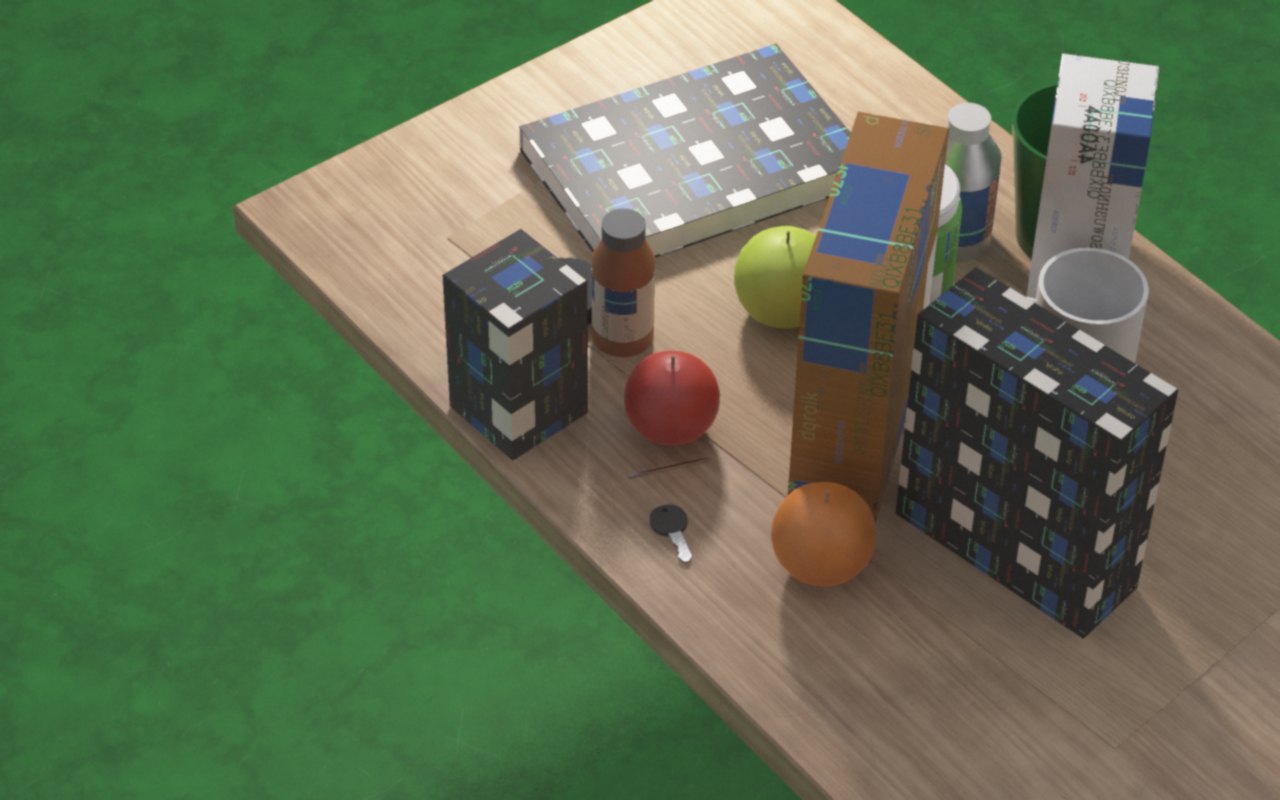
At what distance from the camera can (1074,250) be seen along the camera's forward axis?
6.404 ft

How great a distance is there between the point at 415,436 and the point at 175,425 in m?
0.24

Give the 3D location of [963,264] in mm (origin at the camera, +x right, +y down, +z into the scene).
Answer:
(234, -98, 2099)

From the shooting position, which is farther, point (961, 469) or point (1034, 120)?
point (1034, 120)

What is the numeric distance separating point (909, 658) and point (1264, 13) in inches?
65.88

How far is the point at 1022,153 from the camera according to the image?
203.4 centimetres

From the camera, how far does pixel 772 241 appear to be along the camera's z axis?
2.02m

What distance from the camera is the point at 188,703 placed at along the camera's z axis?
2618 mm

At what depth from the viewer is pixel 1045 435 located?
69.74 inches

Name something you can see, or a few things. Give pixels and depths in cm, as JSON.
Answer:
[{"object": "bottle", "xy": [623, 286], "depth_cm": 198.1}]

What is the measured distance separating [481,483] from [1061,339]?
3.644 ft

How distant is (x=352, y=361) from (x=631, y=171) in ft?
2.78

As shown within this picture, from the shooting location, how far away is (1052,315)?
1.79 metres

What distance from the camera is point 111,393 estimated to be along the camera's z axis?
9.459ft

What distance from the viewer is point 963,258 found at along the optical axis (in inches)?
82.61

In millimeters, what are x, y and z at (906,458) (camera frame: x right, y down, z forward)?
(174, 38, 1888)

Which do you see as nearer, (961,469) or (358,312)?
(961,469)

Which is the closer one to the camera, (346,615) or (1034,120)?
(1034,120)
